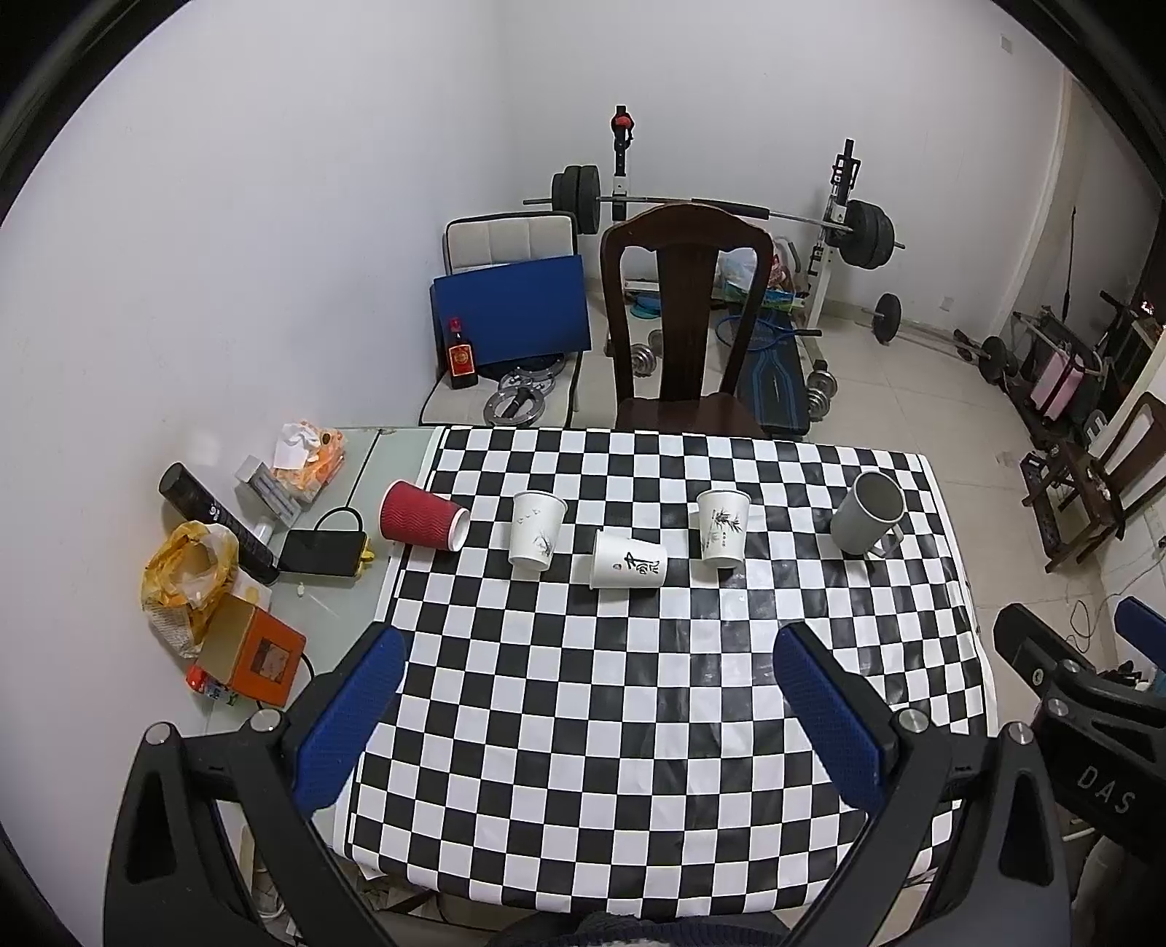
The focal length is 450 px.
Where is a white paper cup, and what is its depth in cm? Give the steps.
Pixel: (535, 529)
Opposite edges: (509, 531), (557, 537)
Size in pixels = √((557 − 509)² + (537 − 531)²) = 48 px
Real size ≈ 5.9 cm
Distance = focal length × real size / size in pixels = 450 × 5.9 / 48 = 55.3 cm
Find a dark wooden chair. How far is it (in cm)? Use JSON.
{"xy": [685, 320], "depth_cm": 100.8}
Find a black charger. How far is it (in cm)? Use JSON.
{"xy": [320, 551], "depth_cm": 56.7}
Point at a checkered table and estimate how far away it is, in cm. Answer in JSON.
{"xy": [656, 728], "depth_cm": 44.0}
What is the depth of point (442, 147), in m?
0.97
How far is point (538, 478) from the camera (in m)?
0.65
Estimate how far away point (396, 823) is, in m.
0.37
